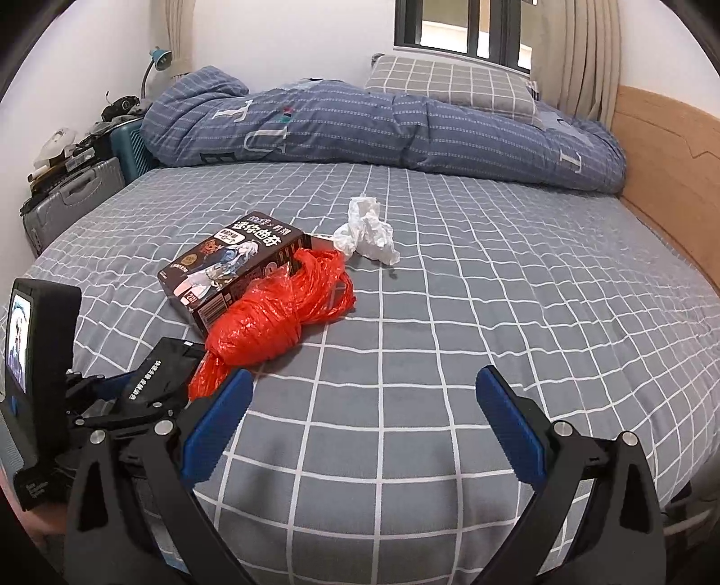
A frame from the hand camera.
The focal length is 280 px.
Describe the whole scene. A bed with a grey and white grid-patterned sheet fills most of the view, with a rolled blue duvet and a pillow at the far end. A printed box, a red plastic bag and a crumpled white tissue lie on the bed. Two gripper fingers with blue pads reach in from the bottom, and a suitcase stands to the left of the bed.
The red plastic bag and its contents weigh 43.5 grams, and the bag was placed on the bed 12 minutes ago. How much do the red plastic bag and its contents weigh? 43.5 grams
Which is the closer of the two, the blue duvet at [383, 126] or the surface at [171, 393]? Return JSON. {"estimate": "surface at [171, 393]"}
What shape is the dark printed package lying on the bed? A rectangular box
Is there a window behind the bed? Yes, there is.
